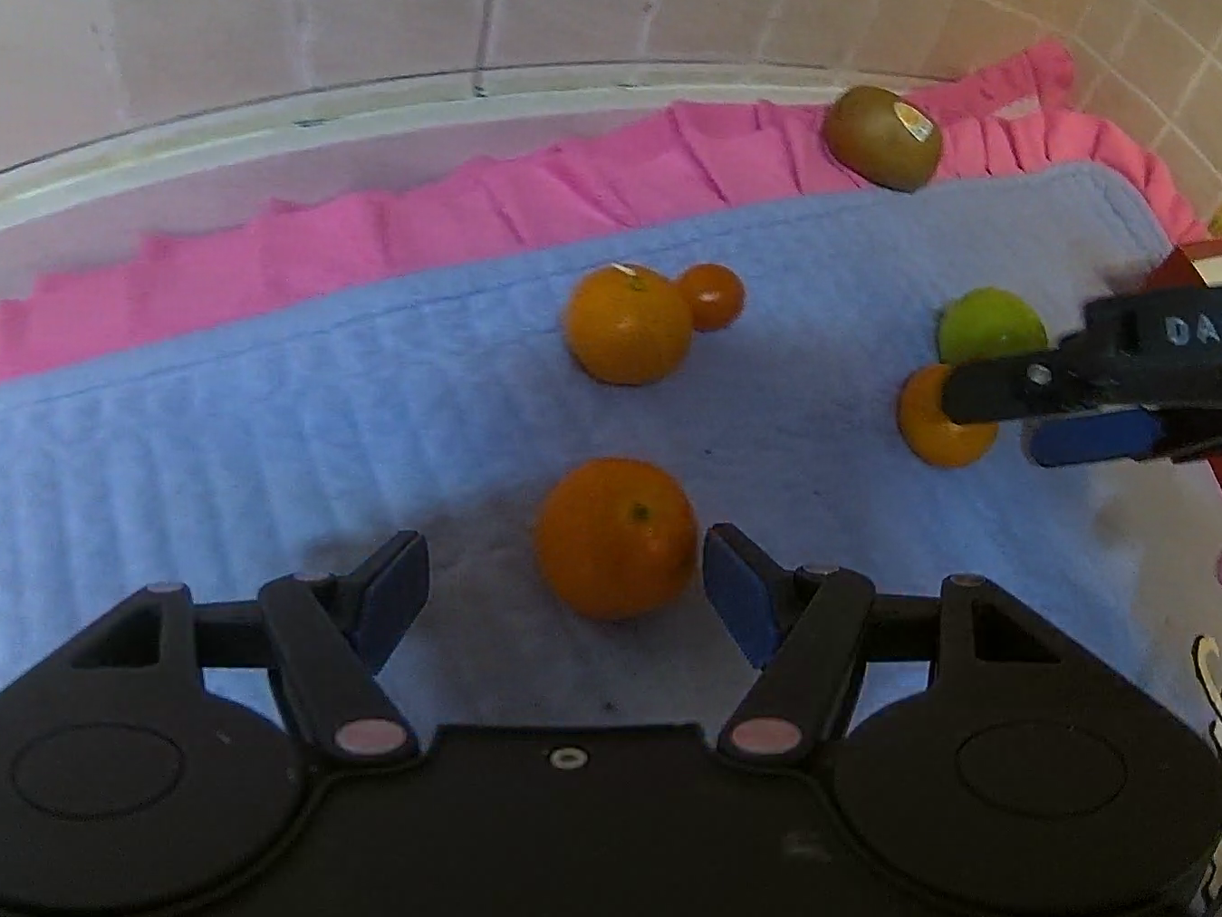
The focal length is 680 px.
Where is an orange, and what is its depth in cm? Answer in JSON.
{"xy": [614, 537], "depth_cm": 15.7}
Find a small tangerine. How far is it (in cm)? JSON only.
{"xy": [711, 296], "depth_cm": 23.1}
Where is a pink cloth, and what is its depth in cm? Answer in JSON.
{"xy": [474, 207], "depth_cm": 25.4}
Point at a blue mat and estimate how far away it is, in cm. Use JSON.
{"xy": [202, 469], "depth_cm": 17.0}
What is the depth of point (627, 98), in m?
0.295
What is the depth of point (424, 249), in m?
0.232
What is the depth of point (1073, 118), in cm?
39.6
